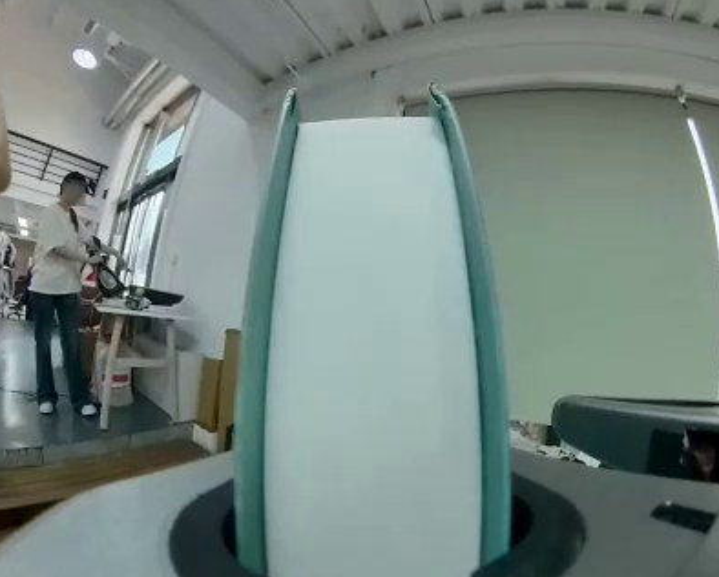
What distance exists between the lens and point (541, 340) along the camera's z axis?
3.748ft

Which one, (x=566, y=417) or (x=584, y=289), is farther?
(x=584, y=289)

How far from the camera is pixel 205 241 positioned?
2085 mm

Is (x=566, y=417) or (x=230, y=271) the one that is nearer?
(x=566, y=417)

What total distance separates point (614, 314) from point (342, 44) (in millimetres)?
2288

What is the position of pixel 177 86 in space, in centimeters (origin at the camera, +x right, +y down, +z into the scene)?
(-336.3, -374.4, 395.1)

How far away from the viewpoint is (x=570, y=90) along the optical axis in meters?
1.171

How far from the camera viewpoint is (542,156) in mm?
1226

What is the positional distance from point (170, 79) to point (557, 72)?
582.5 centimetres

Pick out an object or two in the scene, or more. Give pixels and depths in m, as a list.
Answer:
- book (369, 367): 0.055 m

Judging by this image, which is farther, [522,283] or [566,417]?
[522,283]

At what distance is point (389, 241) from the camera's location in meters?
0.065

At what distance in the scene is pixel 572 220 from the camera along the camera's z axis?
113.8cm

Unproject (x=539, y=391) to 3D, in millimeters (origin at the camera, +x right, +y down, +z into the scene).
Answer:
(851, 486, 1106)

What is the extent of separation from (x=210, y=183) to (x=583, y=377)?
2967 millimetres

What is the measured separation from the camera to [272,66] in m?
1.760

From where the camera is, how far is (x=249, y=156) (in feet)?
6.562

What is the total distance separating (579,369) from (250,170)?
2.421 m
